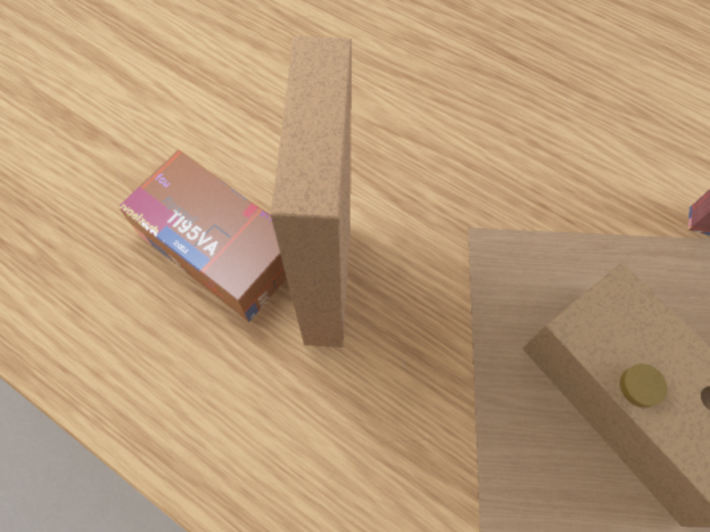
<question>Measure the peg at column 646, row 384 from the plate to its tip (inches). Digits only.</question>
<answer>0.3</answer>
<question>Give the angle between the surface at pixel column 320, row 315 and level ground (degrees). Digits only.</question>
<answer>90</answer>
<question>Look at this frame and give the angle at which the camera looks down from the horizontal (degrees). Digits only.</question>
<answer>68</answer>
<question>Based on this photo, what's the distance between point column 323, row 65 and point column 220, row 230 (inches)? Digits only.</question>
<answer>7.2</answer>
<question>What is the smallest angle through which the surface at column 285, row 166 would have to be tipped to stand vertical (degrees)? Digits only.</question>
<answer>89</answer>
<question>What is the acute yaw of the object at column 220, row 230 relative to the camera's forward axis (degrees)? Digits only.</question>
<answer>54</answer>
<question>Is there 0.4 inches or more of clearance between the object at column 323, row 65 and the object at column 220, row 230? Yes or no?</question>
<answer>no</answer>
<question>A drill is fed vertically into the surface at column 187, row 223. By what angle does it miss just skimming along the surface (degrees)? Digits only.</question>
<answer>90</answer>
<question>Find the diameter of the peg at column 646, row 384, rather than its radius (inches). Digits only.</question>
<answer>1.0</answer>
